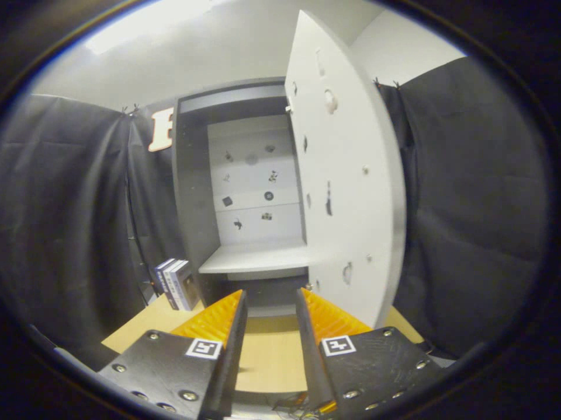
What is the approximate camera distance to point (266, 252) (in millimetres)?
647

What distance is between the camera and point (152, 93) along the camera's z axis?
83.2 cm

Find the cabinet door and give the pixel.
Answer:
(347,175)

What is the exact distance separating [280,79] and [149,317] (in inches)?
47.72

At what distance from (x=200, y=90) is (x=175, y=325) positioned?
1013 mm

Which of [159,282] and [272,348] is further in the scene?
[159,282]

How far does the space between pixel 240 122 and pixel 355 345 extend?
91.4cm

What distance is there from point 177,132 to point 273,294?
70.0 cm

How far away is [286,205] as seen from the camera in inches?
31.31

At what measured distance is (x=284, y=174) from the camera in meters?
0.793

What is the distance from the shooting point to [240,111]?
0.639 metres

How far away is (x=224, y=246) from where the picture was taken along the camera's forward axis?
2.500ft

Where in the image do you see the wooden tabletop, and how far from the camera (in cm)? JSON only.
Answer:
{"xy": [268, 356], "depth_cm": 42.8}

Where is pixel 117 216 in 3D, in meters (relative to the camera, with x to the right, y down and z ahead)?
(-0.933, 0.028, 0.809)

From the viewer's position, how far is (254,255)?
24.49 inches

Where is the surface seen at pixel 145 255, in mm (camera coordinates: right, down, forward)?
(-784, 296, 889)

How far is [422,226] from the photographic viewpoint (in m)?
0.895

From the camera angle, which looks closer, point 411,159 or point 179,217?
point 179,217

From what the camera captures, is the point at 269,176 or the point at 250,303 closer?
the point at 250,303
